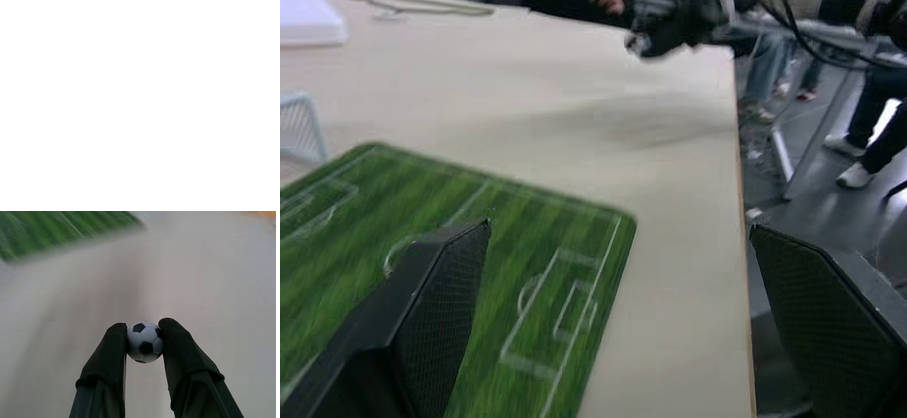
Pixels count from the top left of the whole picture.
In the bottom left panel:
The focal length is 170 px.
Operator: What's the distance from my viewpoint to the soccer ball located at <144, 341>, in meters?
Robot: 0.081 m
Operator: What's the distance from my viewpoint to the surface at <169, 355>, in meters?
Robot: 0.077 m
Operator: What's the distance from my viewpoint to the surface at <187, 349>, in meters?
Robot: 0.068 m
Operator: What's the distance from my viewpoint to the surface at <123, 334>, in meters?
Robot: 0.082 m
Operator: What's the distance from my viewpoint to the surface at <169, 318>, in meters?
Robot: 0.096 m
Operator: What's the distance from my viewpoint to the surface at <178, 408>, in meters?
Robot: 0.068 m
